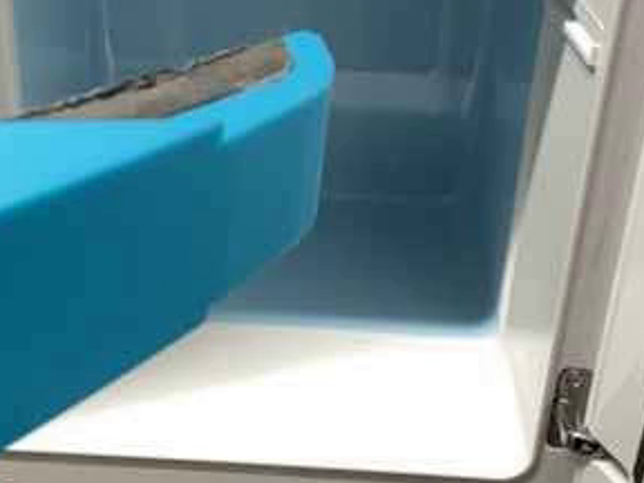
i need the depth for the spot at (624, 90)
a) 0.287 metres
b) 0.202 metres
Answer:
a
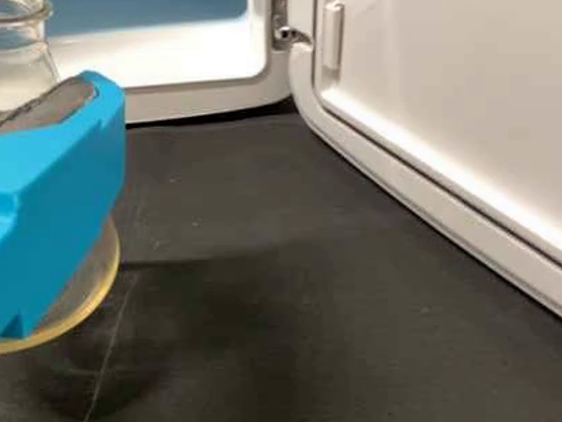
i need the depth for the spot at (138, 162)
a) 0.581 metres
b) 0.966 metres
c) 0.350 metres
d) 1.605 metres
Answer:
c
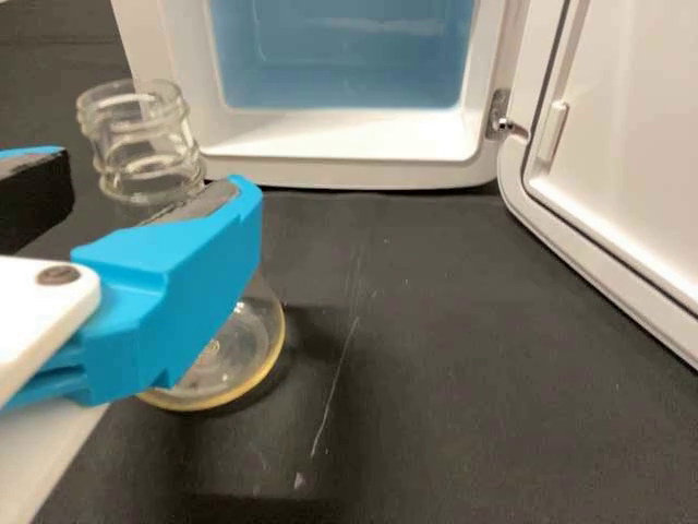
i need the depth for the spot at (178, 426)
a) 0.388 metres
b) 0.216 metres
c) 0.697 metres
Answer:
b
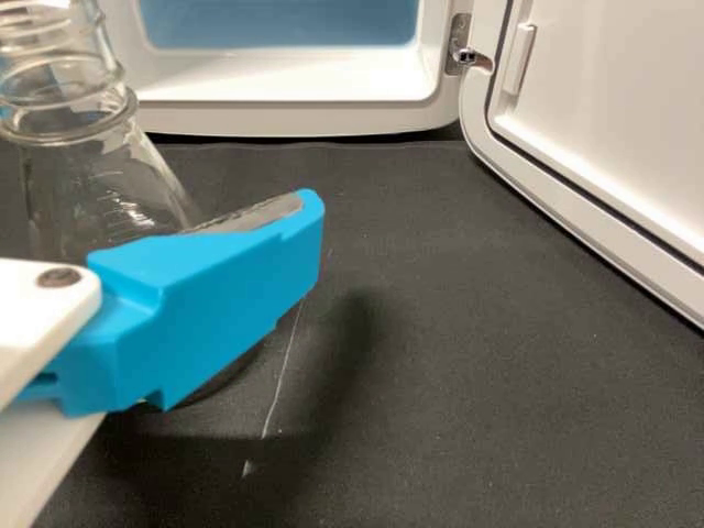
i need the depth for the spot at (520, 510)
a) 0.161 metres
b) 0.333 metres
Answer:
a
